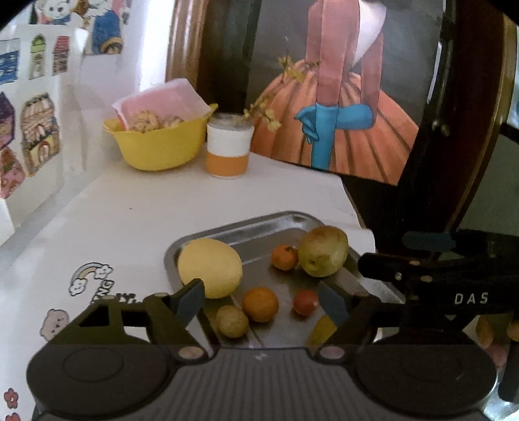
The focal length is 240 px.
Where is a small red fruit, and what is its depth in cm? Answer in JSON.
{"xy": [306, 302], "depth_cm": 20.9}
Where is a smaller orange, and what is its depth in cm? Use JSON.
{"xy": [284, 257], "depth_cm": 24.9}
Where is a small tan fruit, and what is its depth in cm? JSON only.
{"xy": [232, 321], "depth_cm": 18.0}
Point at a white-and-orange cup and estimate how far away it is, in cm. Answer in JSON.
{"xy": [229, 152], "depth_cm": 39.4}
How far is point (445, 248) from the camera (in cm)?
17.2
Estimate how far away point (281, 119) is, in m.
0.693
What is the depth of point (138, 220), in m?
0.297
